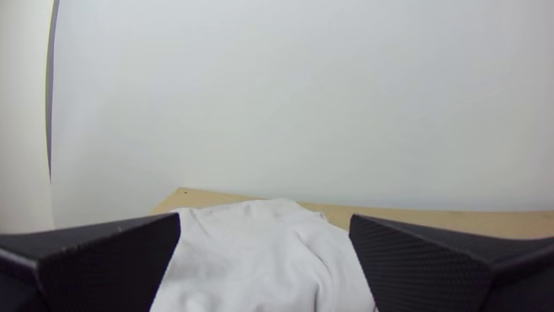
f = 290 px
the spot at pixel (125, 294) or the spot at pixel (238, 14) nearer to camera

The spot at pixel (125, 294).

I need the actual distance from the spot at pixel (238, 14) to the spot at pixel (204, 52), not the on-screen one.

101 mm.

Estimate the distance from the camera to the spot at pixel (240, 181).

585 mm.

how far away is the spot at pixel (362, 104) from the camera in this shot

546 mm.

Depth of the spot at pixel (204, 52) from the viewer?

537 mm.

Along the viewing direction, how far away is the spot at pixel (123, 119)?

577 mm.

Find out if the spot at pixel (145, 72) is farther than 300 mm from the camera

Yes.

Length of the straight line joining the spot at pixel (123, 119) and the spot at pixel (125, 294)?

604 mm.

